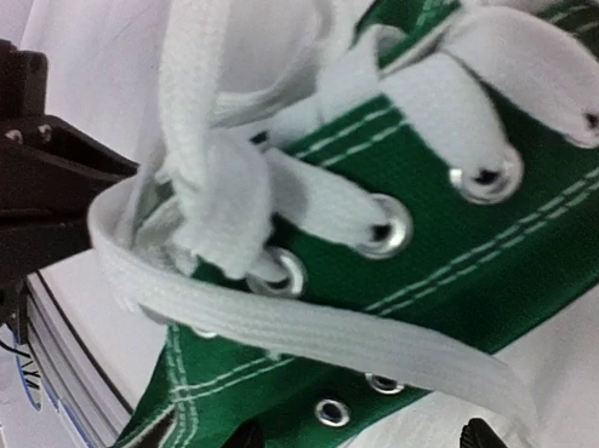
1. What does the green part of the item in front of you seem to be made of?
It seems to be made of woven fabric, such as canvas.
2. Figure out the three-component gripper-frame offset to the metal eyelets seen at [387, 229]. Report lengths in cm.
0.1cm to the right, 6.2cm up, 0.9cm back
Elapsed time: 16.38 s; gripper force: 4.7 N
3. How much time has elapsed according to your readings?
The elapsed time is 16.38 s.
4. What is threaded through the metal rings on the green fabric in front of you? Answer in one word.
Shoelace
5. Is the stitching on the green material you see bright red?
No, the stitching is a pale, whitish colour rather than bright red.
